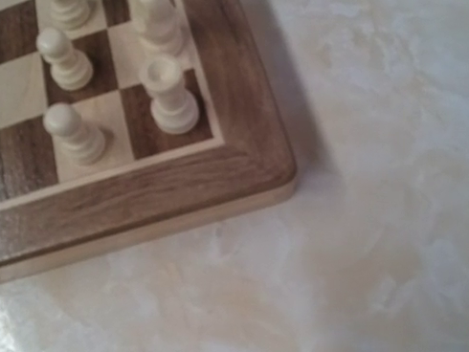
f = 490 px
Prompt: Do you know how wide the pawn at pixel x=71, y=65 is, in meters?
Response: 0.012 m

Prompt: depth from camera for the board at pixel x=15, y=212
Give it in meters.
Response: 0.175 m

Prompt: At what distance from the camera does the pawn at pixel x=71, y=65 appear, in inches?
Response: 6.9 in

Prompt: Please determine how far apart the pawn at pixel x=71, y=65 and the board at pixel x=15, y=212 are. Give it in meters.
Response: 0.059 m

